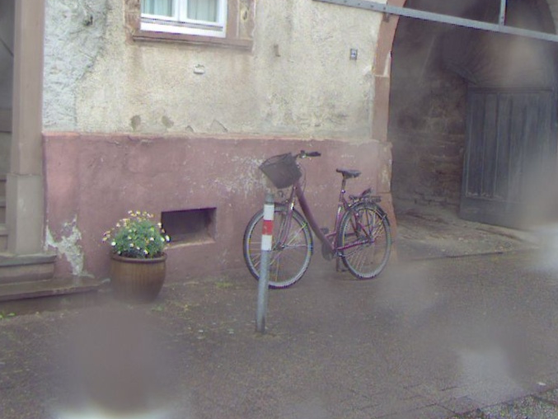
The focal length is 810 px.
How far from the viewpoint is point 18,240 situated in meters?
6.11

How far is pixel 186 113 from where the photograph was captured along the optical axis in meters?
6.97

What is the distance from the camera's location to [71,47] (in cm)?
615

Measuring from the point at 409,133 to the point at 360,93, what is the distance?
495 centimetres

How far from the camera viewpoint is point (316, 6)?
7.84m

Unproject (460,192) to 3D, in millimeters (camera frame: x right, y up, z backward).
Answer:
(2676, 259, -12281)

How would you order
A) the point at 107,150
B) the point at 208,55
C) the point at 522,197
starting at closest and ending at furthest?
the point at 107,150 < the point at 208,55 < the point at 522,197

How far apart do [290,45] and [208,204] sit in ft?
5.60

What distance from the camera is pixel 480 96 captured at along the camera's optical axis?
12.0 meters

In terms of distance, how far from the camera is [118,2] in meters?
6.40

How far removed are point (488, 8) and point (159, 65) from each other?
6.71 meters

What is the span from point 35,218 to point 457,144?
7.99m

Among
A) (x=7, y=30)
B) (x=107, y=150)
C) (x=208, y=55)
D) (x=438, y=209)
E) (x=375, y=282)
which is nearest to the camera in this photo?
(x=7, y=30)

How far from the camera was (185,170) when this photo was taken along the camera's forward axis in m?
6.92

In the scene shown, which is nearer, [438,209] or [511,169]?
[511,169]

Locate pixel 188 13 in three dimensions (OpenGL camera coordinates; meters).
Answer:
(-0.82, 1.68, -7.13)

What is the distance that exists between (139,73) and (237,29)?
3.74 feet

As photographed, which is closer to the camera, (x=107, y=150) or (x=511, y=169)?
(x=107, y=150)

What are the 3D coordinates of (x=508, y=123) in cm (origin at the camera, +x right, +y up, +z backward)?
(323, 118, -1171)

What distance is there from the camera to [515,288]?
25.3ft

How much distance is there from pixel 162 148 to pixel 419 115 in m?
7.20

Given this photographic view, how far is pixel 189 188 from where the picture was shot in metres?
7.01

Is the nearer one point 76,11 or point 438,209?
point 76,11
